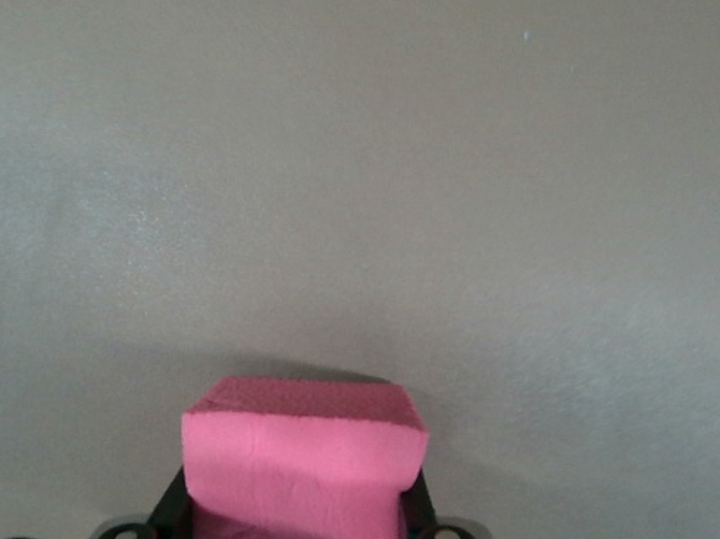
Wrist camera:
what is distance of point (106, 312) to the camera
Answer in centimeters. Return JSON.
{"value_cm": 19.0}

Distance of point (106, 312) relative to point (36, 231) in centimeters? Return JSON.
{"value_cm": 3.6}

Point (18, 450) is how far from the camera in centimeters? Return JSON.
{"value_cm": 18.6}

